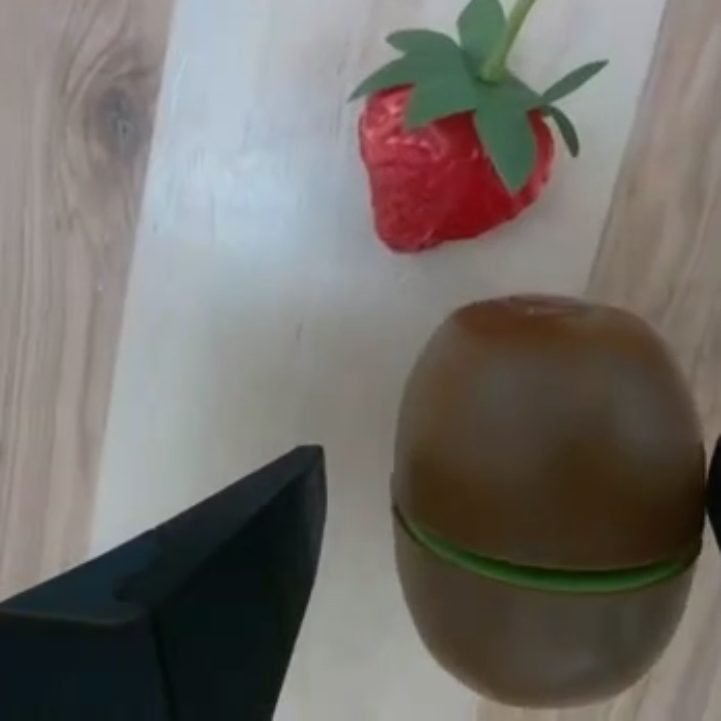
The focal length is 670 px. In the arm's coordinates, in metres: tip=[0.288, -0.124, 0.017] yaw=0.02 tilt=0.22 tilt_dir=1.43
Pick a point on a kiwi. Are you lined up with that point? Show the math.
Kiwi: at (545, 496)
Going straight down, the gripper lands at: (512, 472)
Gap right in the image: about 0.003 m
Gap up in the image: about 0.002 m
Image right, in the arm's axes = (cos(yaw), sin(yaw)) = (cos(0.02), sin(0.02)) = (1.000, 0.020)
Image up, in the arm's axes = (-sin(yaw), cos(yaw)) = (-0.020, 1.000)
Move = gap right * image right + gap up * image up = 0.003 * (1.000, 0.020) + 0.002 * (-0.020, 1.000) = (0.003, 0.002) m
New position = tip + move = (0.288, -0.124) + (0.003, 0.002) = (0.291, -0.122) m
Distance to move = sqrt(0.003^2 + 0.002^2) = 0.004 m
Lined up (within 0.02 m)? 0.004 < 0.02, so yes
